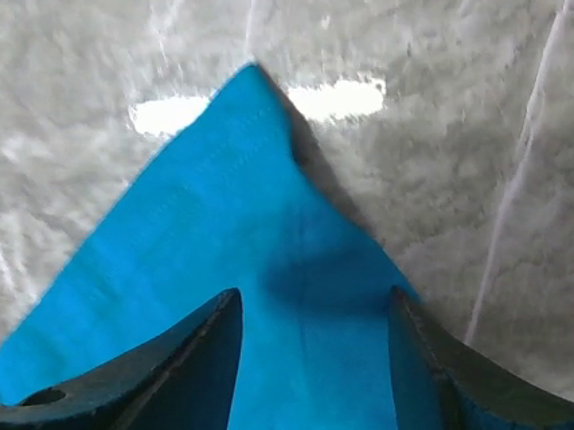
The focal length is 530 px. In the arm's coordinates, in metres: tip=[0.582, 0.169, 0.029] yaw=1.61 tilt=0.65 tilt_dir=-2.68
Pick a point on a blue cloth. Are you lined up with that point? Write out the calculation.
Blue cloth: at (221, 212)
Spot straight below the gripper: (320, 293)
Error right in the picture ≈ -0.030 m
Error up in the picture ≈ 0.022 m
Picture right, in the arm's axes = (cos(yaw), sin(yaw)) = (cos(1.61), sin(1.61)) = (-0.039, 0.999)
Picture up, in the arm's axes = (-sin(yaw), cos(yaw)) = (-0.999, -0.039)
Move = error right × picture right + error up × picture up = -0.030 × (-0.039, 0.999) + 0.022 × (-0.999, -0.039) = (-0.021, -0.031) m
New position = tip + move = (0.582, 0.169) + (-0.021, -0.031) = (0.561, 0.138) m
Distance to move = √((-0.021)² + (-0.031)²) = 0.037 m
Lined up (within 0.02 m)? 0.037 ≥ 0.02, so no
